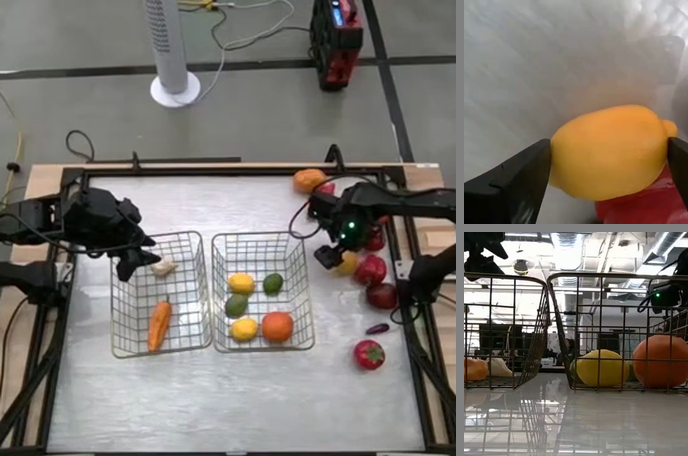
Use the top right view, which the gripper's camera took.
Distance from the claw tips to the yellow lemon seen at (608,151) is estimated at 0.011 m.
